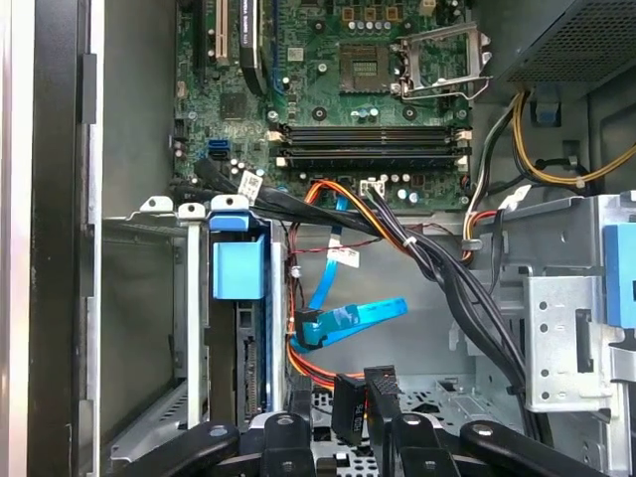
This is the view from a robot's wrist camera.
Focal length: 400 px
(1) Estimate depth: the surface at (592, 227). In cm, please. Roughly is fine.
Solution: I'd estimate 18 centimetres.
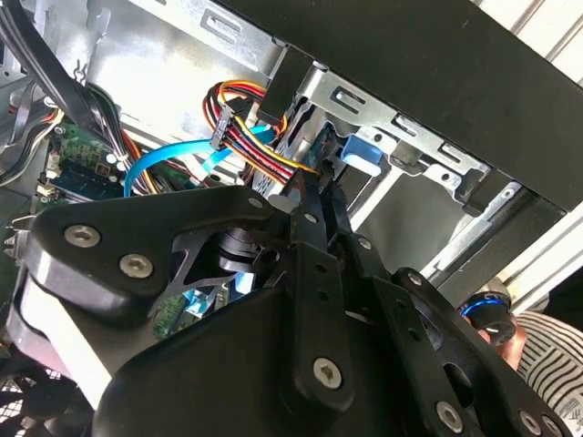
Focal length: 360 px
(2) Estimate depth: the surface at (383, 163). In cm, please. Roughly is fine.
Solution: I'd estimate 16 centimetres.
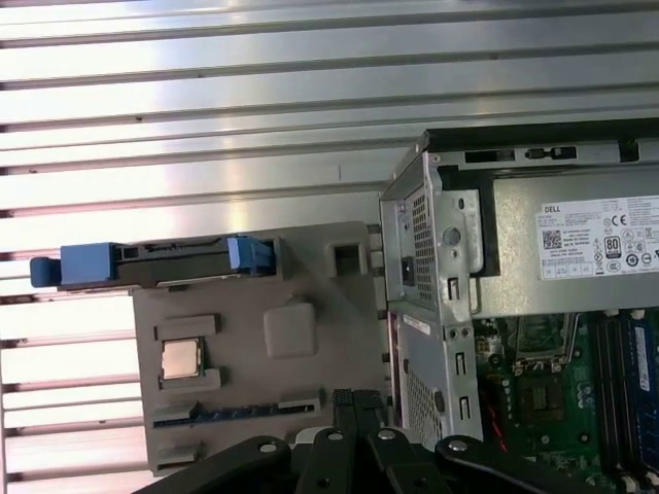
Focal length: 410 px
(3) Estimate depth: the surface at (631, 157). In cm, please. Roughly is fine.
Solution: I'd estimate 22 centimetres.
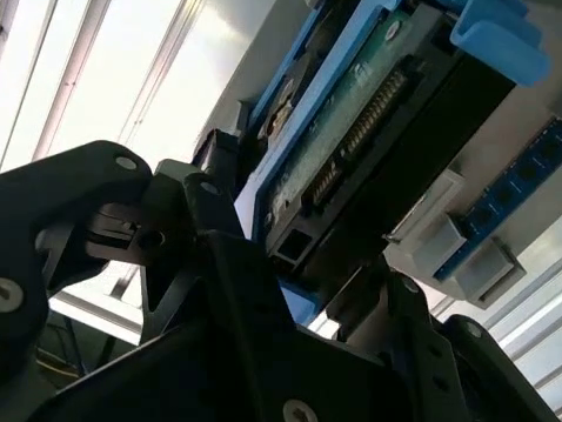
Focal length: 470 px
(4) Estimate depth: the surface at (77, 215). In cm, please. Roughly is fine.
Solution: I'd estimate 9 centimetres.
